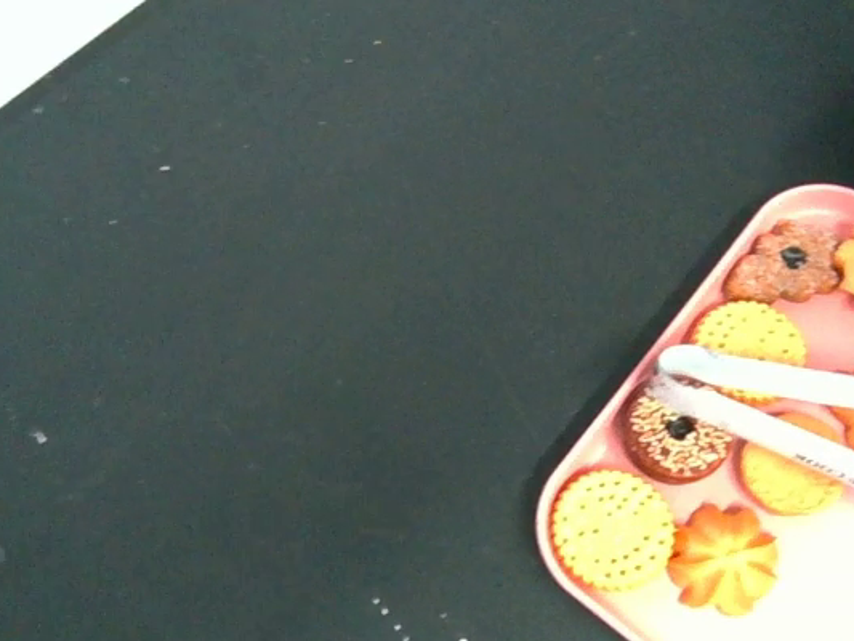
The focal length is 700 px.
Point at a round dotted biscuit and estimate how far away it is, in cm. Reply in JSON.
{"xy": [609, 513], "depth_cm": 28.0}
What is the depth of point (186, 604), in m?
0.299
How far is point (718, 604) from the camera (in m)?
0.268
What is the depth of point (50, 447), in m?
0.332
